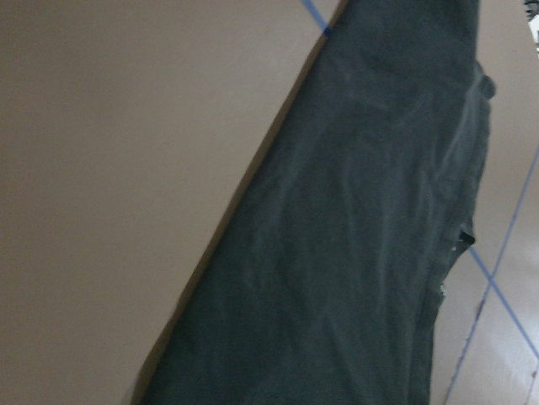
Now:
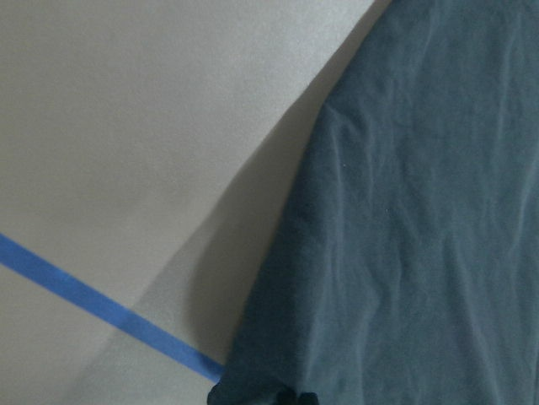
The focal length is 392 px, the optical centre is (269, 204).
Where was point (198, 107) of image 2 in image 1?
[123, 298]
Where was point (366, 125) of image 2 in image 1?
[245, 272]
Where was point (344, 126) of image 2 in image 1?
[229, 278]
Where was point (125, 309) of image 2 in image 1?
out of view
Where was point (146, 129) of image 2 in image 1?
[90, 323]
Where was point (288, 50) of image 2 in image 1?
[182, 242]
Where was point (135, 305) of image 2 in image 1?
out of view
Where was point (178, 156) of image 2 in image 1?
[113, 333]
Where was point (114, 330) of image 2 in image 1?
out of view
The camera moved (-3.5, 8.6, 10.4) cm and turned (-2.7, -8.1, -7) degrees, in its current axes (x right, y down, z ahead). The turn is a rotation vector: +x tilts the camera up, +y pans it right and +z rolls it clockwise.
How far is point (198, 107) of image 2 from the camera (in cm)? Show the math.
Match in image 1: (123, 298)
Lens distortion: small
Corrected for the turn = (123, 298) rotated by (2.7, 8.1, 7) degrees = (176, 261)
Parallax in y = 261 − 107 = 154 px
Pixels from centre = 261 − 204 = 57 px
Depth = (focal length × move down − pixels from centre × move ahead) / parallax = (392 × 8.6 − 57 × 10.4) / 154 = (3371.2 − 592.8) / 154 = 2778.4 / 154 = 18.0 cm
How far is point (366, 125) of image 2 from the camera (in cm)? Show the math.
Match in image 1: (245, 272)
Lens distortion: small
Corrected for the turn = (245, 272) rotated by (2.7, 8.1, 7) degrees = (293, 253)
Parallax in y = 253 − 125 = 128 px
Pixels from centre = 253 − 204 = 49 px
Depth = (focal length × move down − pixels from centre × move ahead) / parallax = (392 × 8.6 − 49 × 10.4) / 128 = (3371.2 − 509.6) / 128 = 2861.6 / 128 = 22.4 cm
